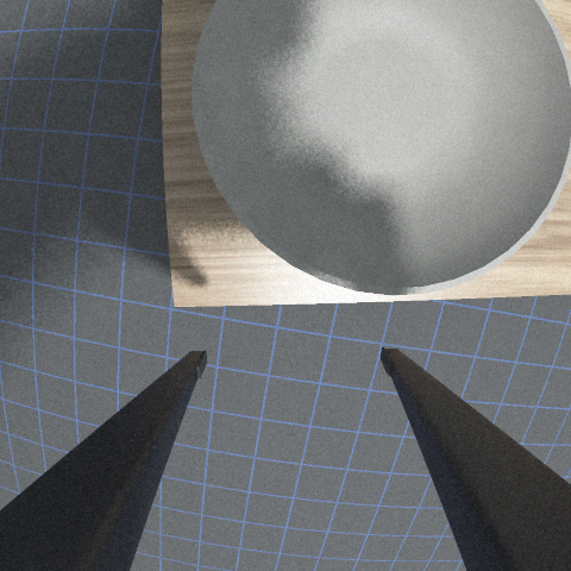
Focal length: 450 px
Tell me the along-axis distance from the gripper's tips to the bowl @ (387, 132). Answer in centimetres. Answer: 5.2 centimetres
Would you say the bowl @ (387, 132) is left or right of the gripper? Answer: right
